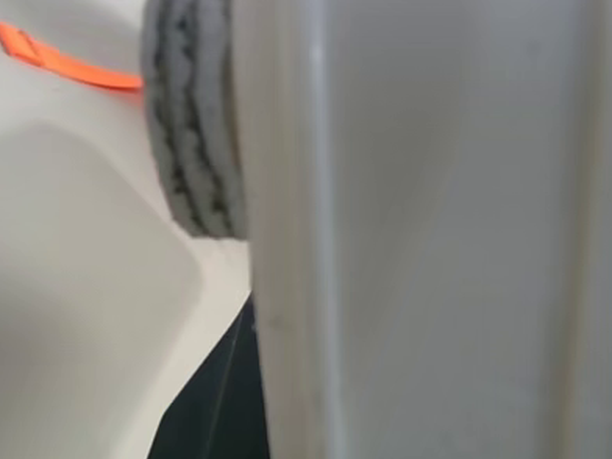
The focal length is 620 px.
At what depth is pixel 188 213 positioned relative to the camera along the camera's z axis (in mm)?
66

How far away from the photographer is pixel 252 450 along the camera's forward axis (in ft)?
0.207

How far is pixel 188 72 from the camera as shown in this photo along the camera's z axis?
2.43 inches

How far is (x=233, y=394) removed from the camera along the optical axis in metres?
0.068

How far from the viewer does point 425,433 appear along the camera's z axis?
0.187 ft

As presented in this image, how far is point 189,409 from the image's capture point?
67 mm

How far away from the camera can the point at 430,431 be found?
5.7cm

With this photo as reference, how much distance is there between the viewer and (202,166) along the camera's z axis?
0.064m
